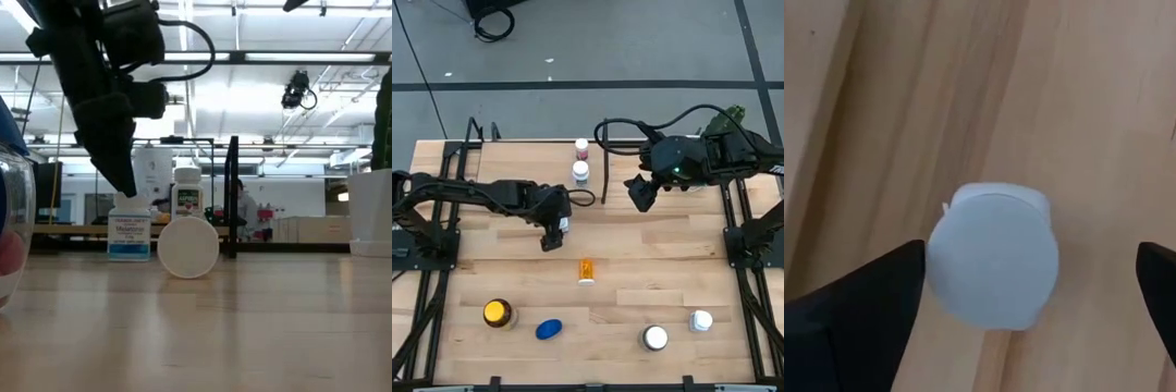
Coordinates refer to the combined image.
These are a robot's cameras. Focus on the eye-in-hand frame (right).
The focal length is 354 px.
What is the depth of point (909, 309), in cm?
9.2
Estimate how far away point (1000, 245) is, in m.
0.098
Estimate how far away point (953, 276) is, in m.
0.101
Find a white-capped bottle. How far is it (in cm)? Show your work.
Location: (994, 270)
Edge pixels: (925, 255), (1059, 255)
Span in the image = 1059 - 925 = 134 px
Actual span ≈ 3.8 cm
Distance = focal length · actual span / span in the image = 354 · 3.8 / 134 = 10.0 cm
